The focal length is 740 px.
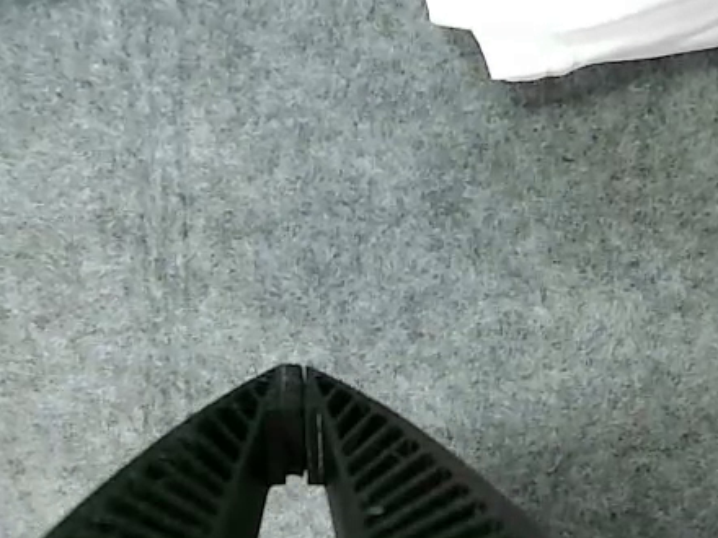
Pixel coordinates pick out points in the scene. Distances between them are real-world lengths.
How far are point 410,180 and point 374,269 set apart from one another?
25 mm

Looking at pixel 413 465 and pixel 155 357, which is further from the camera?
pixel 155 357

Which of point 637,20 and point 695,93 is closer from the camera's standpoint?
point 637,20

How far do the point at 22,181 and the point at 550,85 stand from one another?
13.9cm

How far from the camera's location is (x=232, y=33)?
184mm

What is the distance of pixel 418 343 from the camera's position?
199 millimetres

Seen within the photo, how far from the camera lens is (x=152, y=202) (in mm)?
196

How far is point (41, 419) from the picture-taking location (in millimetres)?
212

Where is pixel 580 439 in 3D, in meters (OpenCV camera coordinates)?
(0.060, 0.046, 0.203)

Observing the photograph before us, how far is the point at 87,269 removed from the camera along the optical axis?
0.201 m

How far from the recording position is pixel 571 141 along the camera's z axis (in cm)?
18.6

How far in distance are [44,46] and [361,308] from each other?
0.106 meters

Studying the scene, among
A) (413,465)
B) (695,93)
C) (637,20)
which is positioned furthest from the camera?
(695,93)

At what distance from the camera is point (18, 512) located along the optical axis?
22.0cm

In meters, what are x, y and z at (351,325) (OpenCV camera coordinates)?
(-0.002, 0.015, 0.199)

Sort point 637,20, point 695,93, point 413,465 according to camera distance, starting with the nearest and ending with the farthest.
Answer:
point 413,465, point 637,20, point 695,93

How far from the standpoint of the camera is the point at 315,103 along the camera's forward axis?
0.614ft

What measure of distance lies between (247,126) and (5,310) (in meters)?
0.087

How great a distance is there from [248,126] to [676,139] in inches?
4.17

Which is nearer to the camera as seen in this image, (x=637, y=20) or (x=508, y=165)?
(x=637, y=20)

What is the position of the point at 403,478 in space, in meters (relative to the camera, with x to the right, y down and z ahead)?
(0.006, 0.028, 0.101)

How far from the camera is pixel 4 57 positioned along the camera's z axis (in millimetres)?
189
